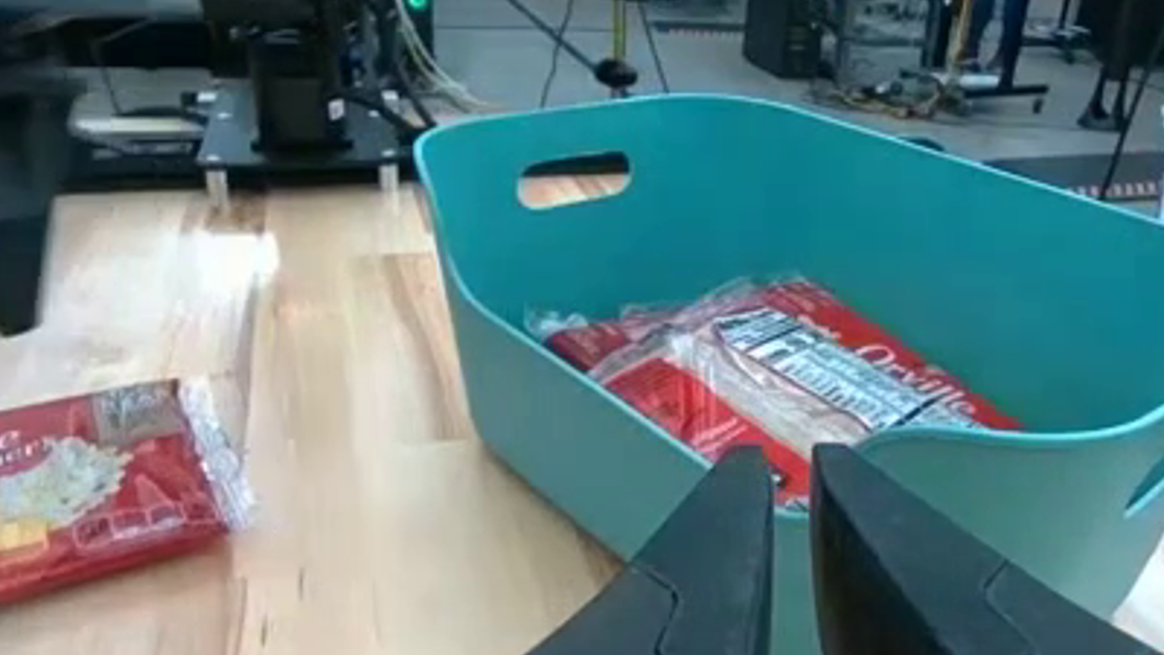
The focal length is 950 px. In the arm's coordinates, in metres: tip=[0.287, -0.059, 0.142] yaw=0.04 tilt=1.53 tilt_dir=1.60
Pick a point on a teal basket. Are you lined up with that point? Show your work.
Teal basket: at (1101, 321)
Going straight down, the gripper lands: below the image
Offset right in the image ≈ 0.136 m
Offset up in the image ≈ 0.219 m
Image right, in the arm's axes = (cos(yaw), sin(yaw)) = (cos(0.04), sin(0.04)) = (0.999, 0.040)
Image up, in the arm's axes = (-sin(yaw), cos(yaw)) = (-0.040, 0.999)
Move = offset right × image right + offset up × image up = 0.136 × (0.999, 0.040) + 0.219 × (-0.040, 0.999) = (0.127, 0.224) m
New position = tip + move = (0.287, -0.059) + (0.127, 0.224) = (0.414, 0.165) m
Distance to move = √(0.127² + 0.224²) = 0.257 m
Lined up (within 0.02 m)? 0.257 ≥ 0.02, so no
